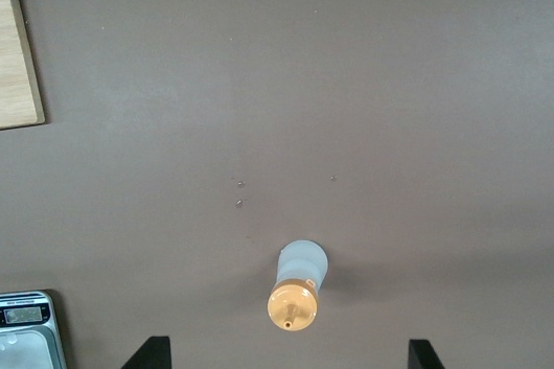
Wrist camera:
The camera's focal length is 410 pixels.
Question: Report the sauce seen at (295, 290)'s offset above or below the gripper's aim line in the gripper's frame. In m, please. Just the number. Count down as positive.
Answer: 0.064

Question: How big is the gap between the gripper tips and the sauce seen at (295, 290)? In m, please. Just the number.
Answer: 0.262

